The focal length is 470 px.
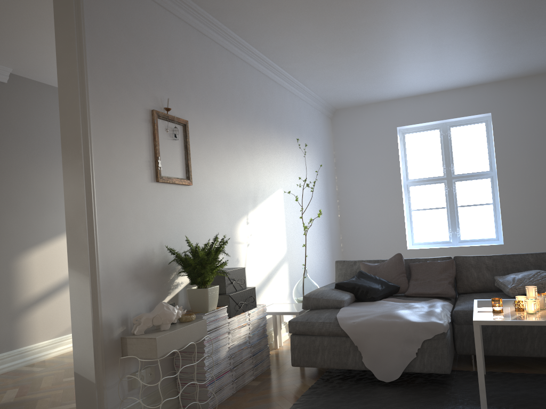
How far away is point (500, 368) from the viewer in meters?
3.29

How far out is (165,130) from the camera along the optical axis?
317 cm

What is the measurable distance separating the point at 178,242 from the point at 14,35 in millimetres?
2230

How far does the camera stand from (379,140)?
670cm

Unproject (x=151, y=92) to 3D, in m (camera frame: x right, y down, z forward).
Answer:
(-0.79, -0.77, 3.06)

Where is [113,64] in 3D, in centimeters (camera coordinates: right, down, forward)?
(-93, -86, 276)

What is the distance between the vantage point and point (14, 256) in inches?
174

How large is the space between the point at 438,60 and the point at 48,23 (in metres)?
3.82

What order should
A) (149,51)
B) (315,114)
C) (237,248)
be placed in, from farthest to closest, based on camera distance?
(315,114) > (237,248) > (149,51)

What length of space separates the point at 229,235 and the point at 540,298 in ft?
7.30

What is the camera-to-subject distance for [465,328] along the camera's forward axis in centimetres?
336

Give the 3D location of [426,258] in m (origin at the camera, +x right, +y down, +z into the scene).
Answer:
(1.38, 0.42, 4.27)

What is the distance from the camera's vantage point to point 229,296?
326cm

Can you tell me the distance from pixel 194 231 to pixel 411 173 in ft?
14.1

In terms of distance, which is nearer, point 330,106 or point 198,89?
point 198,89

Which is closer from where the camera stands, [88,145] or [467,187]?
[88,145]

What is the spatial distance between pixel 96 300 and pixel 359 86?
173 inches

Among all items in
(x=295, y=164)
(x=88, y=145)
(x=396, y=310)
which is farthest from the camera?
(x=295, y=164)

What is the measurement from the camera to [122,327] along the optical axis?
2.63 meters

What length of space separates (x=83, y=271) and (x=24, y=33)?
2.37 m

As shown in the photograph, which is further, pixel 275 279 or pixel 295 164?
pixel 295 164

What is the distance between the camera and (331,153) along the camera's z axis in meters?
6.87

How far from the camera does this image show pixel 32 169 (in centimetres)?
469
